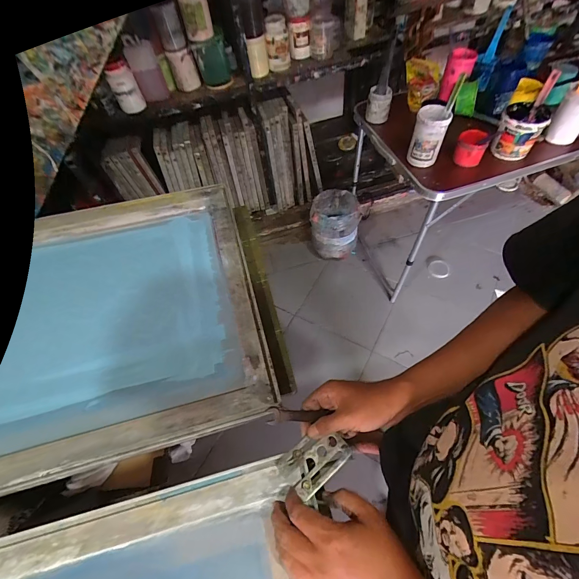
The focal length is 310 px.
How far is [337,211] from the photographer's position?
1.628 meters

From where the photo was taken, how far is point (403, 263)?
168.7 cm

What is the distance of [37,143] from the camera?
1.010m

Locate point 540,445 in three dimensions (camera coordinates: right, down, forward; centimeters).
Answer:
(17.9, 11.1, 22.3)

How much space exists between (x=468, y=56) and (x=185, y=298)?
1.195 metres

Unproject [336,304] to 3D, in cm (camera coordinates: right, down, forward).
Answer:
(23.4, 7.7, 154.9)

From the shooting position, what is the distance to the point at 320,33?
115.9cm

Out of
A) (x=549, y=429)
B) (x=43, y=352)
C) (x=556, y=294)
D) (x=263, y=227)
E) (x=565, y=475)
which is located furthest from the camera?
(x=263, y=227)

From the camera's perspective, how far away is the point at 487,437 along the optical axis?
0.272m

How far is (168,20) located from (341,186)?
1.247 m

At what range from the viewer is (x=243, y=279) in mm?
518

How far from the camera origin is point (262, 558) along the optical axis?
0.347 meters

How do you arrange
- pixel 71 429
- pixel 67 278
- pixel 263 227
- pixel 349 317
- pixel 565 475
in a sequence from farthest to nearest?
pixel 263 227
pixel 349 317
pixel 67 278
pixel 71 429
pixel 565 475

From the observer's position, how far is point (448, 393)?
374 millimetres

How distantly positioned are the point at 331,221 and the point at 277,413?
1149 mm

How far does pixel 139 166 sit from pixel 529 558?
157.4 cm

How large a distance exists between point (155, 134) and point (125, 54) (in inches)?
10.63

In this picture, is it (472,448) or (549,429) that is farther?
(472,448)

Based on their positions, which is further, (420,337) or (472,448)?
(420,337)

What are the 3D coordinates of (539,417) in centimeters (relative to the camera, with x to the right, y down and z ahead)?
(18.8, 9.6, 23.5)

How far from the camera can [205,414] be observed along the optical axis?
405mm

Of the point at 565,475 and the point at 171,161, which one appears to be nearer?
the point at 565,475

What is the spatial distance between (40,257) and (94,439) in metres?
0.376
